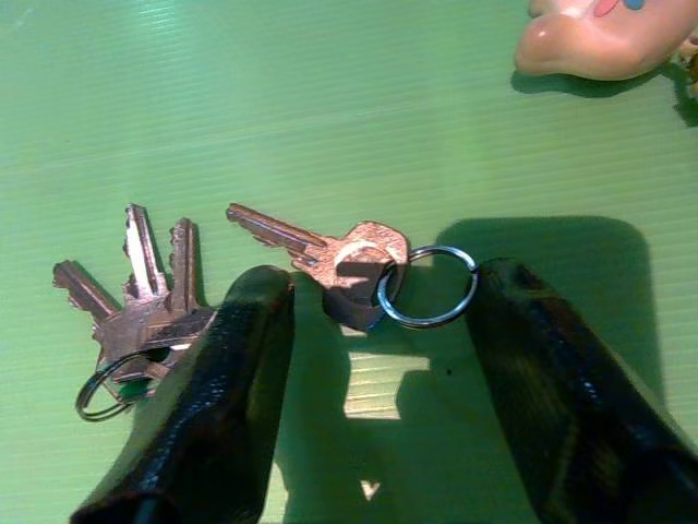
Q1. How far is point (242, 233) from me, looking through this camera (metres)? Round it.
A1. Somewhere near 0.12 m.

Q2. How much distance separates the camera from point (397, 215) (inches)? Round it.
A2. Roughly 4 in from the viewpoint.

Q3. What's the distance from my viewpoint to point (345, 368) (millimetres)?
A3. The camera is 107 mm from point (345, 368).

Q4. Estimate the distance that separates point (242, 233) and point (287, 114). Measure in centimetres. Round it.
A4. My estimate is 4 cm.

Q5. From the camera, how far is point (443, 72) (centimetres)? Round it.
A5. It's 12 cm away.

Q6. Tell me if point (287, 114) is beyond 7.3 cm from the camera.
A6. yep

